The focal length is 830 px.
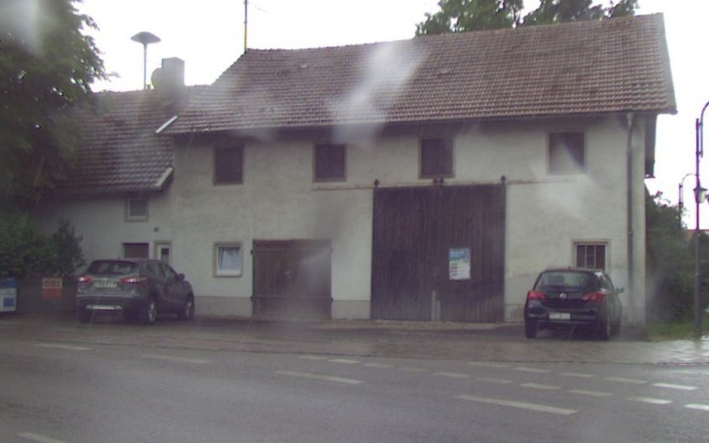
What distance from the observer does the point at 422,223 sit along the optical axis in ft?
73.4

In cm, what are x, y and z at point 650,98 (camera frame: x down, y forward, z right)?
(-290, 2052, 723)

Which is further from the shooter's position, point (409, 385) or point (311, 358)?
point (311, 358)

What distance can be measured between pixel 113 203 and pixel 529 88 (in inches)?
502

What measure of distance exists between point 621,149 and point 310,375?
13.1 meters

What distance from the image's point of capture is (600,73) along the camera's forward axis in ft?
74.0

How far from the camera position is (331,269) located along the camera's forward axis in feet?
75.8

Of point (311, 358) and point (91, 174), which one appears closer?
point (311, 358)

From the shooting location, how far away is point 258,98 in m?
25.6

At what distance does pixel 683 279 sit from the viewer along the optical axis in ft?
73.9

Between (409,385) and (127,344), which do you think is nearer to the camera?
(409,385)

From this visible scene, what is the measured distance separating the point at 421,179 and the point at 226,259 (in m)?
6.30

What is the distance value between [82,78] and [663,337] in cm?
1601

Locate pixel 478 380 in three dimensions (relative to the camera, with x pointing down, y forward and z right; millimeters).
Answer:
(1949, 10392, 1554)

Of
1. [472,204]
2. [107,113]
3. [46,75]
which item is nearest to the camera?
[46,75]

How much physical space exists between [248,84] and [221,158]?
3.82 m

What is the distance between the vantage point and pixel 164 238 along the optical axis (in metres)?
24.8

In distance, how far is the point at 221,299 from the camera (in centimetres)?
2410

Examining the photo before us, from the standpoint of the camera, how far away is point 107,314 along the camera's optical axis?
19.3 meters

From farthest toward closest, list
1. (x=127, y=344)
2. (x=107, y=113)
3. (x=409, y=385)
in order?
(x=107, y=113), (x=127, y=344), (x=409, y=385)

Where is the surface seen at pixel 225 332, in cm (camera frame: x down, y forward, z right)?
(244, 1873, -292)

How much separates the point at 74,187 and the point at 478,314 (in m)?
12.8

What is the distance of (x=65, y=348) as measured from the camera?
14.9 m
